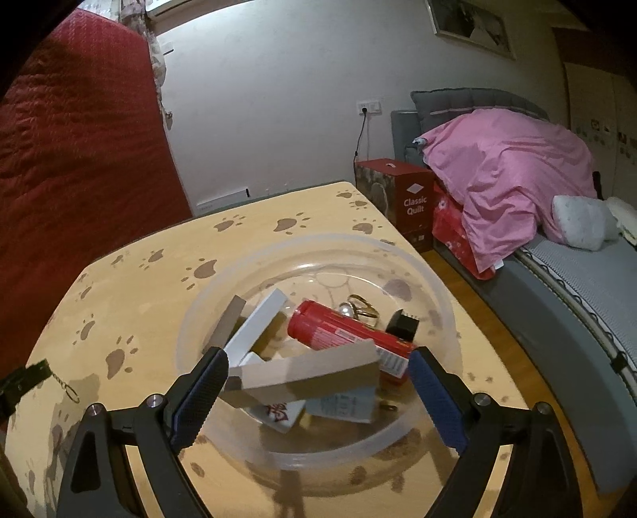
The surface at column 161, row 337 is at a depth of 23.0 cm.
The surface at column 247, row 262 has a depth from the camera of 26.9 cm.
Taking depth into account, the surface at column 295, row 187 and the surface at column 251, row 192 are 31.4 cm apart.
Of the pair the surface at column 251, row 192 and the surface at column 149, row 348, the one farther out is the surface at column 251, row 192.
